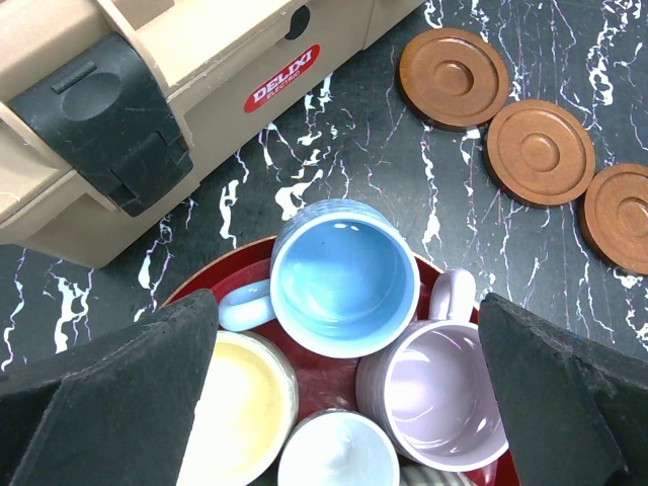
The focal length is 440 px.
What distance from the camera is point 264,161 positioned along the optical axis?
0.390 m

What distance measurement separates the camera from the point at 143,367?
0.100 m

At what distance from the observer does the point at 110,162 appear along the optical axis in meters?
0.195

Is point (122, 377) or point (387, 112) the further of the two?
point (387, 112)

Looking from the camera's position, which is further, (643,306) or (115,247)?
(643,306)

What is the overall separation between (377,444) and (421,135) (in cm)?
27.6

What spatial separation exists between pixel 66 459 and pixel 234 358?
0.629ft

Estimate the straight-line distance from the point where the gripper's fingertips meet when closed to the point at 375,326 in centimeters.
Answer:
14.3

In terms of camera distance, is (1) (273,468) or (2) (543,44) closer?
(1) (273,468)

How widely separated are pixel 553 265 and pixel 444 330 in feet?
0.525

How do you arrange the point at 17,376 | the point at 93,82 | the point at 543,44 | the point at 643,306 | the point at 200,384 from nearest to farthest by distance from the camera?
the point at 17,376
the point at 200,384
the point at 93,82
the point at 643,306
the point at 543,44

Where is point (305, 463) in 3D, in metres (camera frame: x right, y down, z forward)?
(-0.010, 0.127, 0.251)

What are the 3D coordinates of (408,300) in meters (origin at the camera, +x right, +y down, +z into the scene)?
(0.053, 0.036, 0.271)

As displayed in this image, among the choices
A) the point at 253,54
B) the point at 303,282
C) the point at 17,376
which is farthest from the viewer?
the point at 303,282

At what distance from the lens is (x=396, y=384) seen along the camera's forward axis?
1.086 ft

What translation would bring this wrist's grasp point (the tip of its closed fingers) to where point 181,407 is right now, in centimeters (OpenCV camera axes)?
(-4.6, 2.6, -2.8)

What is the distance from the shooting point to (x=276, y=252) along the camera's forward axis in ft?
0.876

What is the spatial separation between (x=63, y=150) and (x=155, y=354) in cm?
10.8

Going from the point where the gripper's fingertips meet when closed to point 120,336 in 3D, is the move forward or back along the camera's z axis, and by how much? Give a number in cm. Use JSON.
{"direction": "back", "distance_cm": 4.5}

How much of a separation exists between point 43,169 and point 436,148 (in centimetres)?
31.8

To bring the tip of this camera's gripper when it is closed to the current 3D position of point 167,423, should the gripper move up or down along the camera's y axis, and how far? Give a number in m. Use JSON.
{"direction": "down", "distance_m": 0.026}

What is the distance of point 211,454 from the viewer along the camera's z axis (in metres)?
0.251

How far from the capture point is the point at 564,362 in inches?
3.37

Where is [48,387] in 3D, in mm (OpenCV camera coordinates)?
(-44, 23, 72)

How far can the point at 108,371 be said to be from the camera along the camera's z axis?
8.6 cm

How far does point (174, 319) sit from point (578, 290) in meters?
0.374

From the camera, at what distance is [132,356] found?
9.5 centimetres
